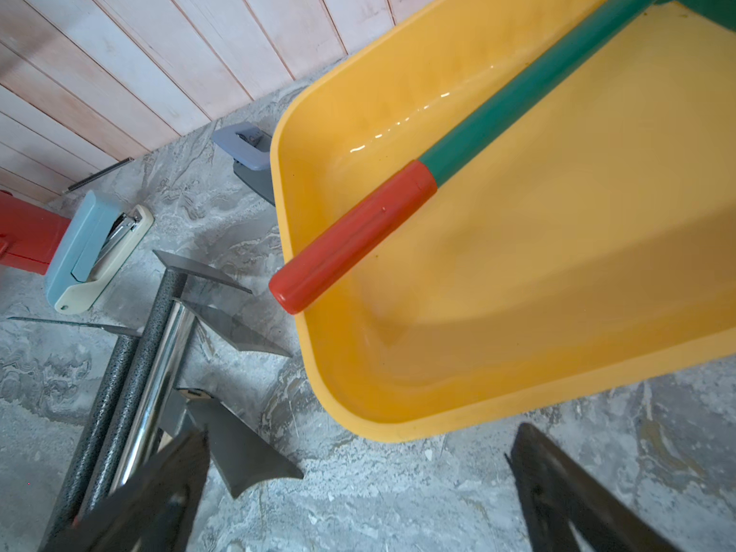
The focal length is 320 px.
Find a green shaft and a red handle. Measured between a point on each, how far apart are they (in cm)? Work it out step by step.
Green shaft: at (558, 62), depth ≈ 20.8 cm
Red handle: at (361, 229), depth ≈ 18.1 cm
Offset across the image ≈ 16.6 cm
Depth offset = 20.8 - 18.1 = 2.7 cm
Distance = sqrt(offset across the image^2 + depth offset^2) = sqrt(16.6^2 + 2.7^2) = 16.8 cm
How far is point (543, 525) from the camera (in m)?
0.08
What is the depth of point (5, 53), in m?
0.39
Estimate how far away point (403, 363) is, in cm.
22.6
